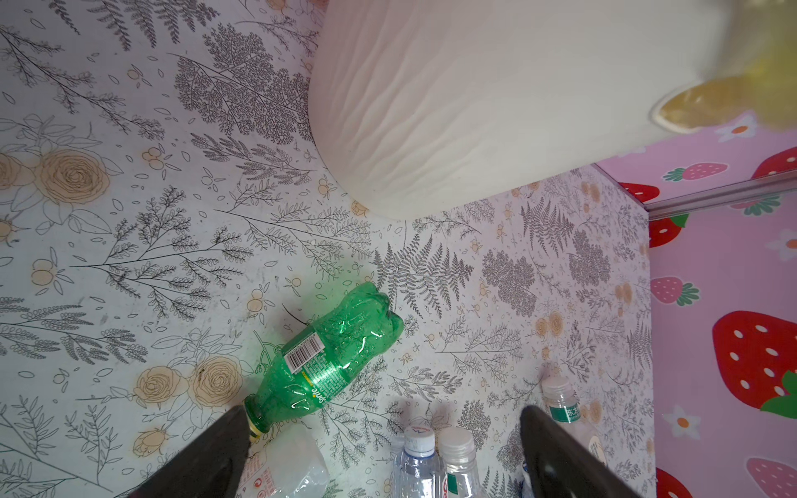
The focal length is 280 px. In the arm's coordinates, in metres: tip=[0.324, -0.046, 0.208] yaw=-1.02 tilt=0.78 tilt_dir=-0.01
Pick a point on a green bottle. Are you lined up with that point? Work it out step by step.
Green bottle: pixel (322, 358)
Where the gripper would land if lowered vertically: (296, 361)
Error right in the picture ≈ 0.019 m
Error up in the picture ≈ 0.002 m
Picture right, in the arm's axes = (cos(yaw), sin(yaw)) = (cos(-1.02), sin(-1.02)) = (0.523, -0.852)
Picture up, in the arm's axes = (-sin(yaw), cos(yaw)) = (0.852, 0.523)
Move = error right × picture right + error up × picture up = 0.019 × (0.523, -0.852) + 0.002 × (0.852, 0.523) = (0.012, -0.015) m
Target = tip + move = (0.324, -0.046) + (0.012, -0.015) = (0.336, -0.061) m
Distance to move = √(0.012² + (-0.015)²) = 0.019 m
Lined up (within 0.02 m)? 0.019 < 0.02, so yes
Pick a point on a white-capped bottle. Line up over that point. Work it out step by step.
White-capped bottle: pixel (557, 388)
Where the gripper would land if lowered vertically: (296, 361)
Error right in the picture ≈ 0.385 m
Error up in the picture ≈ -0.067 m
Picture right, in the arm's axes = (cos(yaw), sin(yaw)) = (cos(-1.02), sin(-1.02)) = (0.523, -0.852)
Picture up, in the arm's axes = (-sin(yaw), cos(yaw)) = (0.852, 0.523)
Move = error right × picture right + error up × picture up = 0.385 × (0.523, -0.852) + (-0.067) × (0.852, 0.523) = (0.144, -0.363) m
Target = tip + move = (0.324, -0.046) + (0.144, -0.363) = (0.468, -0.409) m
Distance to move = √(0.144² + (-0.363)²) = 0.391 m
Lined up before the move (within 0.02 m)? 0.391 ≥ 0.02, so no
